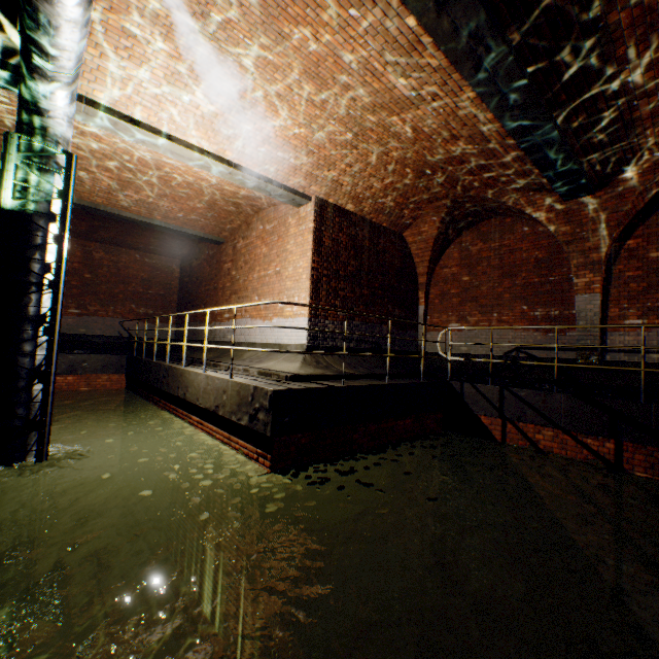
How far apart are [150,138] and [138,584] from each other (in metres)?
9.10

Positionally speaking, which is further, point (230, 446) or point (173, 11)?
point (230, 446)

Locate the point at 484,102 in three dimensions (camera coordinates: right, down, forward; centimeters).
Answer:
(224, -328, 476)

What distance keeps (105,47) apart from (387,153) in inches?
195

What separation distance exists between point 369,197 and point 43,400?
7.81m

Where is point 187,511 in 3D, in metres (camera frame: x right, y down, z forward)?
(-2.99, 3.84, 6.95)

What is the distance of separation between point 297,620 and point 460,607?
13.2 feet

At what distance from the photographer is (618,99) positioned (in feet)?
16.3

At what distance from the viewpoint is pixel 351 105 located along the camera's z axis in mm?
5598

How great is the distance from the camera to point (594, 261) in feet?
25.5

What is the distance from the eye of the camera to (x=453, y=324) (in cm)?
1055

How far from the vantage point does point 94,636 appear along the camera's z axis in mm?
6145

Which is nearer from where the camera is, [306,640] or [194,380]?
[306,640]

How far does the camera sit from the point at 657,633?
5230 mm

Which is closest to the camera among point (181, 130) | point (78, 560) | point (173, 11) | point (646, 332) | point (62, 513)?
point (173, 11)

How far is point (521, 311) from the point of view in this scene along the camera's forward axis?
9.10 meters

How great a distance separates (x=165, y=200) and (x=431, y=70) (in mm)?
8005

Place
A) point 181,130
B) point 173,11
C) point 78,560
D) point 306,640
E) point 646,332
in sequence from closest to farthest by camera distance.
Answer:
point 173,11 < point 306,640 < point 181,130 < point 646,332 < point 78,560

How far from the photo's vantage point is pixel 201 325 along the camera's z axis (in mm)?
13156

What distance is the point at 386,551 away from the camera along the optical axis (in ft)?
21.4

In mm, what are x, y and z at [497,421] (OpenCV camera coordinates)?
(3696, 2023, 7234)

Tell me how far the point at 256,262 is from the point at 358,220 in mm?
3341

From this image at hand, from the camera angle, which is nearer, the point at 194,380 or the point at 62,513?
the point at 194,380
